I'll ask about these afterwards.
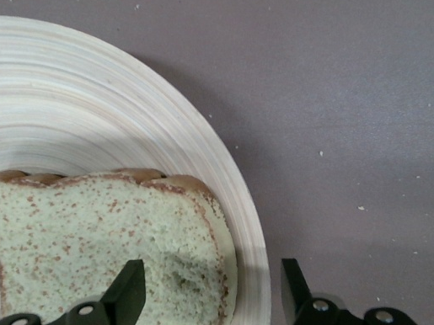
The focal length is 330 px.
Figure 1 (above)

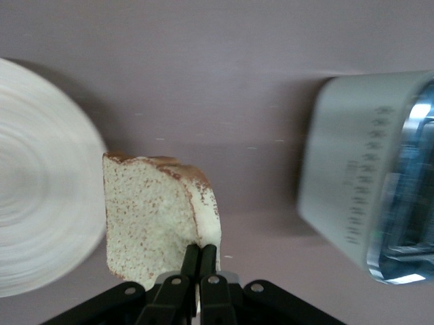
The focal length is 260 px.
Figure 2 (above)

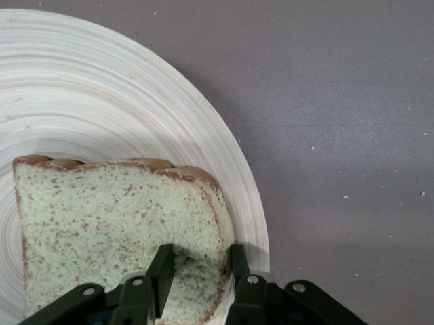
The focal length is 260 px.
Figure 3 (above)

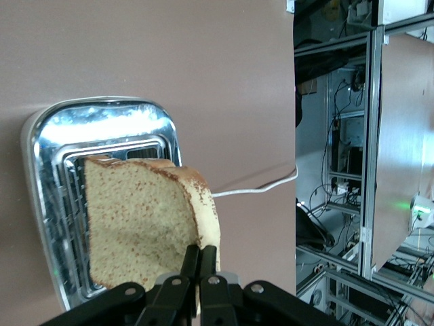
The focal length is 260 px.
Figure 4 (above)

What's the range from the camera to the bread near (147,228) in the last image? Approximately 18.2 cm
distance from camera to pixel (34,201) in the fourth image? Approximately 24.5 cm
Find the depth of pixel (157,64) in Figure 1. Approximately 21.3 cm
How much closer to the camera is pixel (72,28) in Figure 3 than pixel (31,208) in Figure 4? 22.7 cm
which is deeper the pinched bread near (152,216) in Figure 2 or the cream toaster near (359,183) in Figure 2 The cream toaster
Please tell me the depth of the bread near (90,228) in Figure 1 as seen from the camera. Approximately 18.4 cm
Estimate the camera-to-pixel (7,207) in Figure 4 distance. Approximately 35.8 cm
